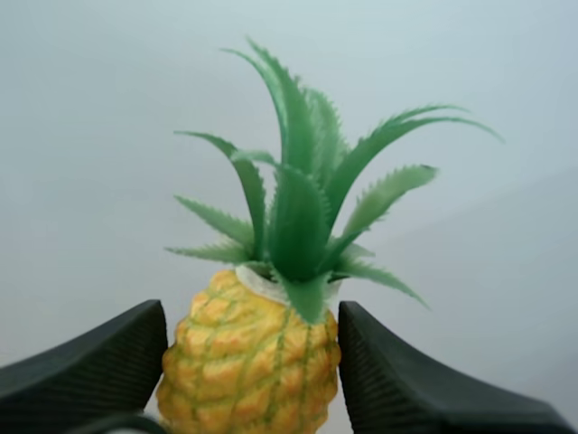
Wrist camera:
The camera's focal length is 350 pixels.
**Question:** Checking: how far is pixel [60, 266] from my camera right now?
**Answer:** 0.332 metres

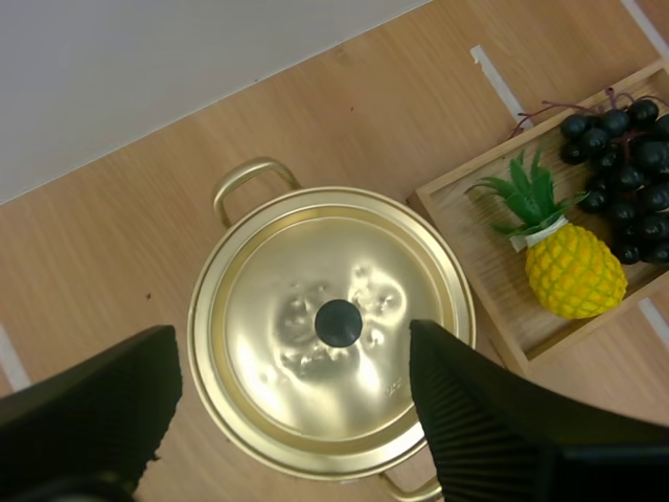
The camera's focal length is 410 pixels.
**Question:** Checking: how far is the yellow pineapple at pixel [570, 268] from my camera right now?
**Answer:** 0.274 metres

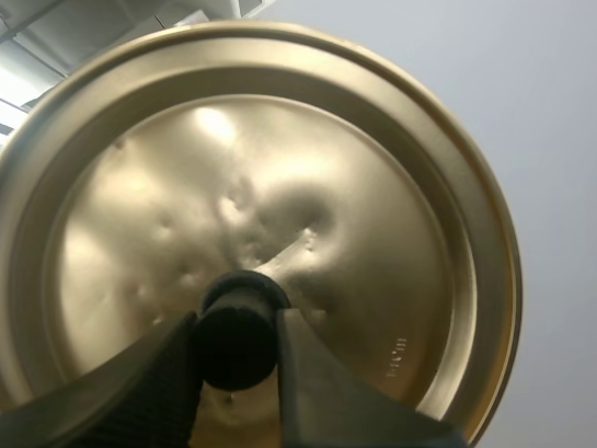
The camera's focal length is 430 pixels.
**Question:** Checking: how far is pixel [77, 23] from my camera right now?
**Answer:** 1.887 metres

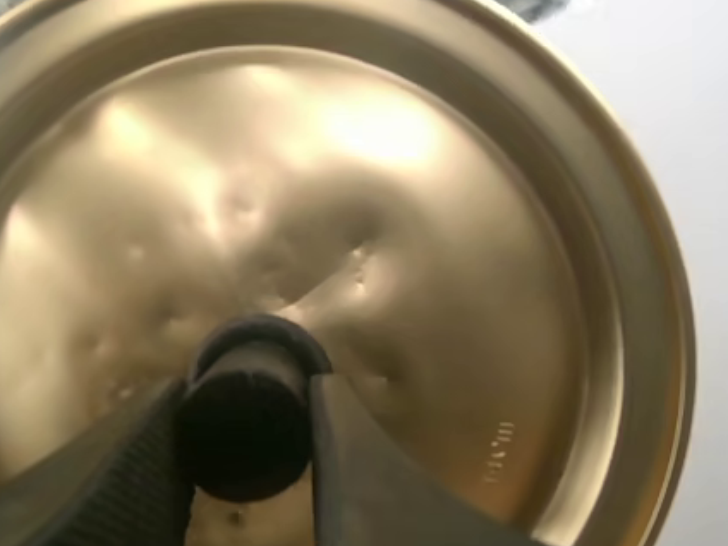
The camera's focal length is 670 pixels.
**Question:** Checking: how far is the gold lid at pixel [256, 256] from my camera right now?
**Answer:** 0.150 metres

